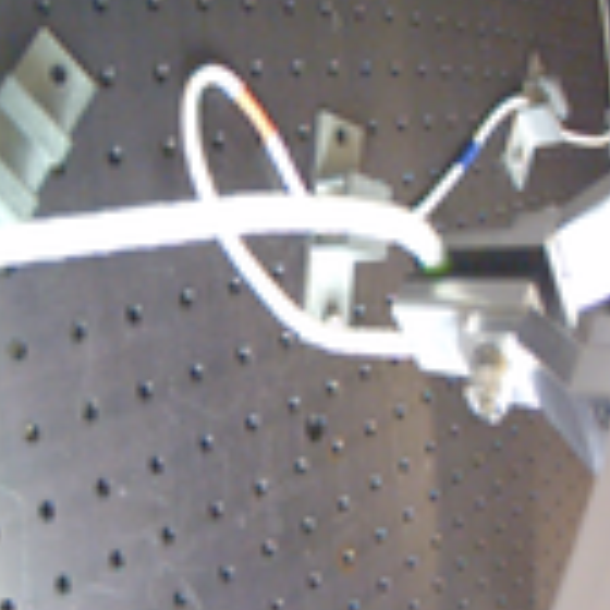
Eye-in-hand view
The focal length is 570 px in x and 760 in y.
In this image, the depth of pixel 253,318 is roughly 26.5 cm.
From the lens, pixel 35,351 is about 20.3 cm away.
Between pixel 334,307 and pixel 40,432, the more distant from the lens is pixel 334,307.
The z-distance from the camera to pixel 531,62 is 41.8 cm.
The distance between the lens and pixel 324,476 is 29.2 cm.
